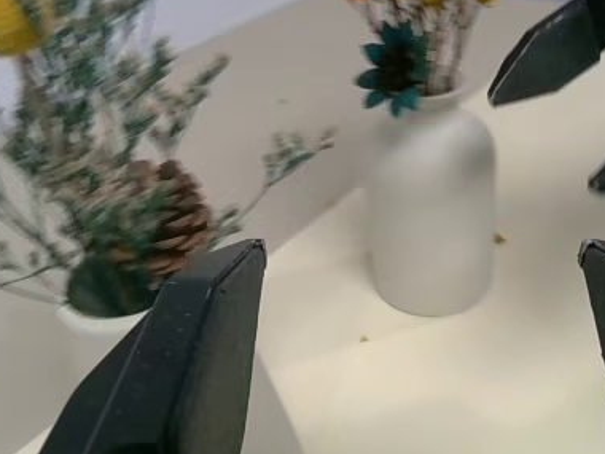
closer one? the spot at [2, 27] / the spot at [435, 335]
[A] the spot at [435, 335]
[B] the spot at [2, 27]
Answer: B
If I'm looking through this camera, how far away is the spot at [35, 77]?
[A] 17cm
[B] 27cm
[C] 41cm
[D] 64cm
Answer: A
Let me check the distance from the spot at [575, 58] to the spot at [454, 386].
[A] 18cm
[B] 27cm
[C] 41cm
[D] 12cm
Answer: A
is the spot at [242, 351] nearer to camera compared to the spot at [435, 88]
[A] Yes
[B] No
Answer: A
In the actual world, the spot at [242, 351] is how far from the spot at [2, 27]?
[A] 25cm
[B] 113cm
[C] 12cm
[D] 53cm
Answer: C
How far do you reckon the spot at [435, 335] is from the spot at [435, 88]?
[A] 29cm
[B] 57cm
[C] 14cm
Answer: C
